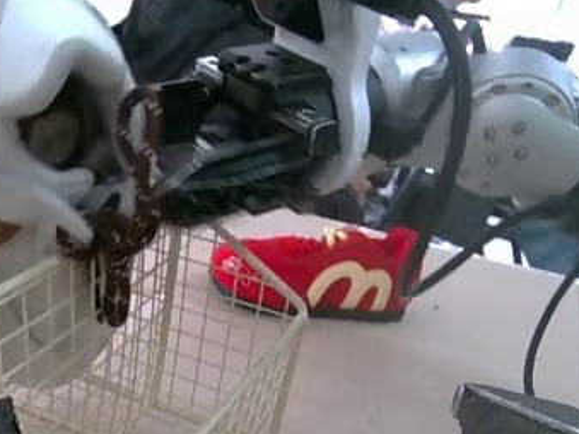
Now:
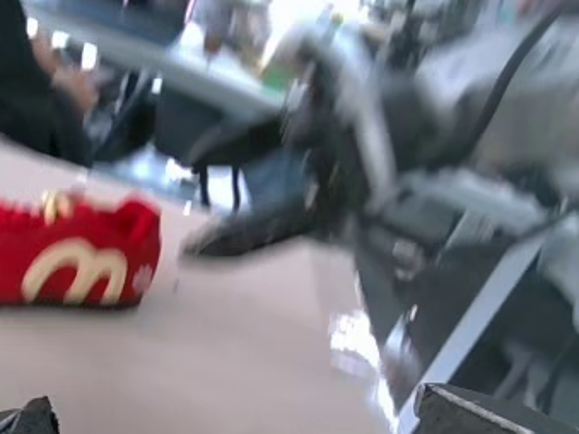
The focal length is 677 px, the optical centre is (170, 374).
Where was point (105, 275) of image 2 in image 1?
[373, 288]
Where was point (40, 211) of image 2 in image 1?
[322, 237]
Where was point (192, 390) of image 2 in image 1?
[446, 378]
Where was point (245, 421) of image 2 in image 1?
hidden
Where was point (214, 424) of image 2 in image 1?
hidden
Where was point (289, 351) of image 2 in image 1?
[542, 357]
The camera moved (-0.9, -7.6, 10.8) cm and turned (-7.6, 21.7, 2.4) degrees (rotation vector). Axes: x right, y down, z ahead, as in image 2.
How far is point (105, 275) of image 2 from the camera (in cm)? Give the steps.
Match in image 1: (373, 288)
Lens distortion: small
Corrected for the turn = (373, 288) rotated by (7.6, -21.7, -2.4) degrees = (107, 196)
Disparity in y = 196 − 275 = -79 px
Pixels from centre = 196 − 374 = -178 px
Depth = (focal length × move down − pixels from centre × move ahead) ÷ disparity = (677 × (-7.6) − (-178) × 10.8) ÷ (-79) = (-5145.2 − (-1922.4)) ÷ (-79) = -3222.8 ÷ (-79) = 40.8 cm
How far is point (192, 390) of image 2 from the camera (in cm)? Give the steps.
Match in image 1: (446, 378)
Lens distortion: small
Corrected for the turn = (446, 378) rotated by (7.6, -21.7, -2.4) degrees = (175, 284)
Disparity in y = 284 − 390 = -106 px
Pixels from centre = 284 − 374 = -90 px
Depth = (focal length × move down − pixels from centre × move ahead) ÷ disparity = (677 × (-7.6) − (-90) × 10.8) ÷ (-106) = (-5145.2 − (-972)) ÷ (-106) = -4173.2 ÷ (-106) = 39.4 cm
